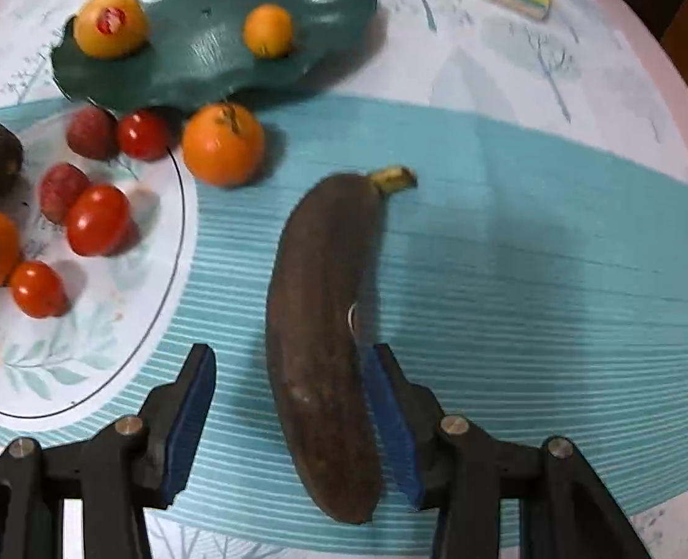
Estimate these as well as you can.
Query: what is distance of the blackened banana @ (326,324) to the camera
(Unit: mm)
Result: ~126 mm
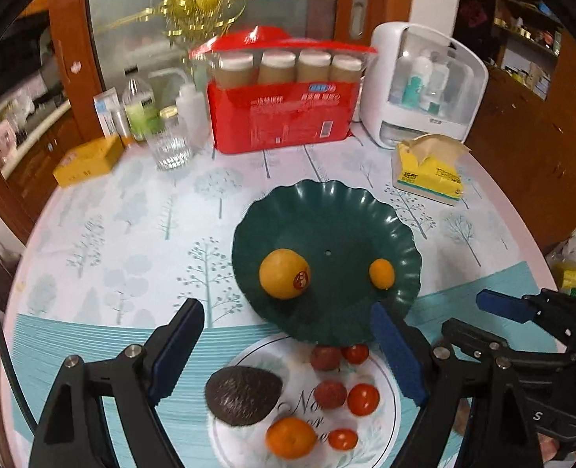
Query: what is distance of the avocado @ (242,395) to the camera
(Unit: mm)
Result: ~163 mm
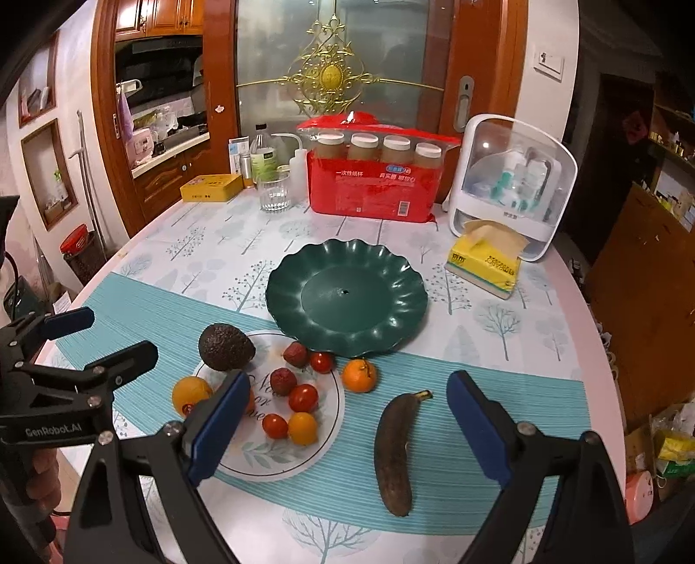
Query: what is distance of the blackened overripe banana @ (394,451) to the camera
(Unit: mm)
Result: ~230 mm
